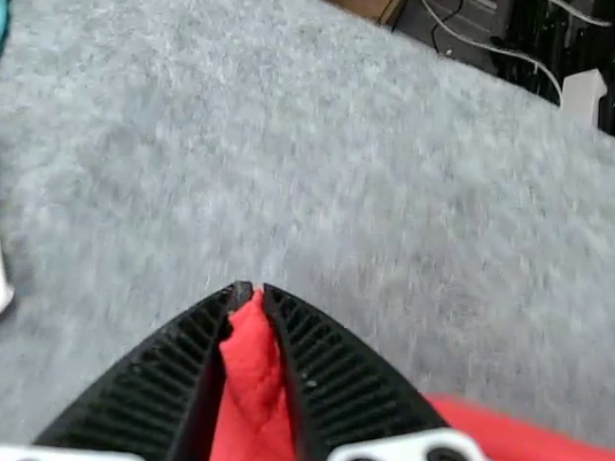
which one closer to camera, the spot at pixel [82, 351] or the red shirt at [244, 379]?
the red shirt at [244, 379]

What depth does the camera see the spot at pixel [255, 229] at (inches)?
7.6 in

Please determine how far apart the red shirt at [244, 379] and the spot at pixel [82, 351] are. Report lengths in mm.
80 mm

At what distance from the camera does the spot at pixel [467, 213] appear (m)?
0.220 m

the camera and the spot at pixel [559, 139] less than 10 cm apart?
no

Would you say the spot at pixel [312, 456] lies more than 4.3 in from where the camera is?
no

